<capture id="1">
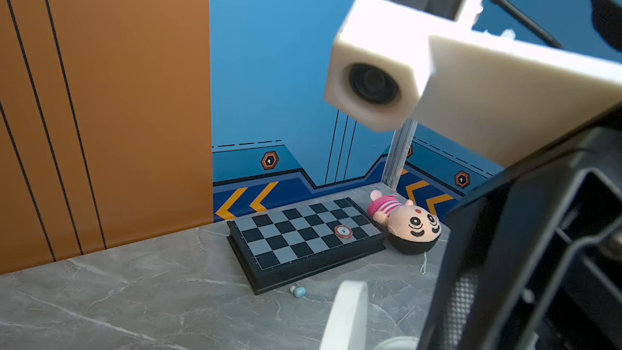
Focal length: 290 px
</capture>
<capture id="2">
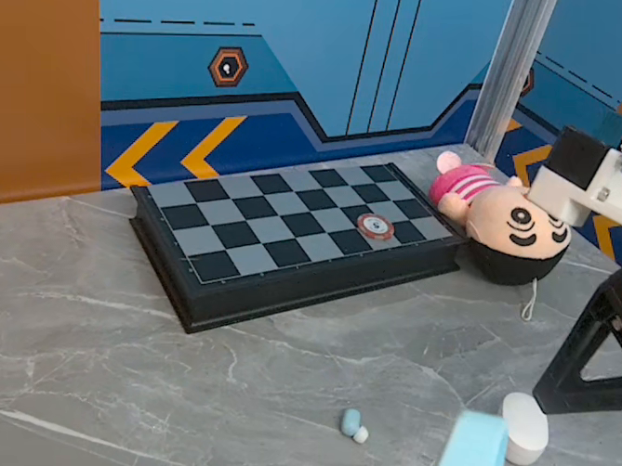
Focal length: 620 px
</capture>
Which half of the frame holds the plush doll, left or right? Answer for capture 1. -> right
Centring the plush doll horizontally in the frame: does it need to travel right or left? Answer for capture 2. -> left
